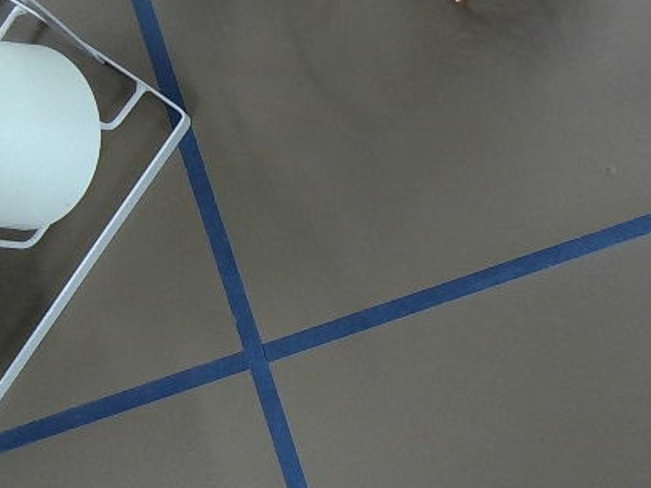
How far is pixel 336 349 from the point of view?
15.17 inches

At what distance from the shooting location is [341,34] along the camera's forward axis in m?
0.393

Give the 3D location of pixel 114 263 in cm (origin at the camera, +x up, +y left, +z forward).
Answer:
(-1.0, 10.9, 39.1)

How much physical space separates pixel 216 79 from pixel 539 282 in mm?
200

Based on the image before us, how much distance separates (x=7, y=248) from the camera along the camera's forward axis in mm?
392

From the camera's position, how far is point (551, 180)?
386 mm

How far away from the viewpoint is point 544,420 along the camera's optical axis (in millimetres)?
380

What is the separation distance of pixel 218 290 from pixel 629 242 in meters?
0.216

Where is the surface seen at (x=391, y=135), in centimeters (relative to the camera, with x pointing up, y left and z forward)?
(5.7, -3.5, 39.0)

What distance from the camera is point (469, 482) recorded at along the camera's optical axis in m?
0.380

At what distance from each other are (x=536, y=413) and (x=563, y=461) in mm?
28

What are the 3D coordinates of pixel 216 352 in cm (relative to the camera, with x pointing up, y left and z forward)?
(-5.6, 5.6, 38.7)

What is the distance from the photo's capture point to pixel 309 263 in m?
0.388

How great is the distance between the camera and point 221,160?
1.287 ft

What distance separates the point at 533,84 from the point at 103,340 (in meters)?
0.261

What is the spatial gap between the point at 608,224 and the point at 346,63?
0.162 m

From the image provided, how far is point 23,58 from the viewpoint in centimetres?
28.5
